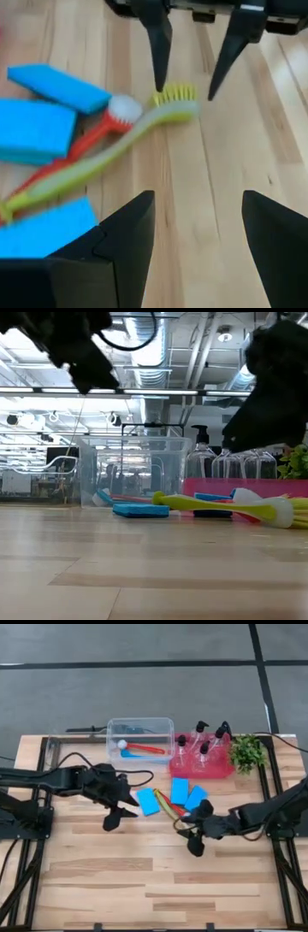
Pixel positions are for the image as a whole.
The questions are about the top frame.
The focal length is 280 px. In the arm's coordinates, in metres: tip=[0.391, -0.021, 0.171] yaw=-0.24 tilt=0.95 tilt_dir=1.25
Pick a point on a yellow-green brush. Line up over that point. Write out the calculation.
Yellow-green brush: at (105, 158)
Going straight down, the gripper lands at: (166, 285)
Gap right in the image ≈ -0.069 m
Gap up in the image ≈ 0.120 m
Image right, in the arm's axes = (cos(yaw), sin(yaw)) = (cos(-0.24), sin(-0.24)) = (0.971, -0.238)
Image up, in the arm's axes = (-sin(yaw), cos(yaw)) = (0.238, 0.971)
Move = gap right × image right + gap up × image up = -0.069 × (0.971, -0.238) + 0.120 × (0.238, 0.971) = (-0.038, 0.133) m
New position = tip + move = (0.391, -0.021) + (-0.038, 0.133) = (0.353, 0.112) m
Distance to move = √((-0.038)² + 0.133²) = 0.138 m
Lined up to begin with (within 0.02 m)? 0.138 ≥ 0.02, so no
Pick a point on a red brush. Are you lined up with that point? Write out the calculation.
Red brush: at (61, 164)
Going straight down, the gripper lands at: (166, 285)
Gap right in the image ≈ -0.112 m
Gap up in the image ≈ 0.108 m
Image right, in the arm's axes = (cos(yaw), sin(yaw)) = (cos(-0.24), sin(-0.24)) = (0.971, -0.238)
Image up, in the arm's axes = (-sin(yaw), cos(yaw)) = (0.238, 0.971)
Move = gap right × image right + gap up × image up = -0.112 × (0.971, -0.238) + 0.108 × (0.238, 0.971) = (-0.083, 0.132) m
New position = tip + move = (0.391, -0.021) + (-0.083, 0.132) = (0.308, 0.111) m
Distance to move = √((-0.083)² + 0.132²) = 0.156 m
Lined up (within 0.02 m)? 0.156 ≥ 0.02, so no
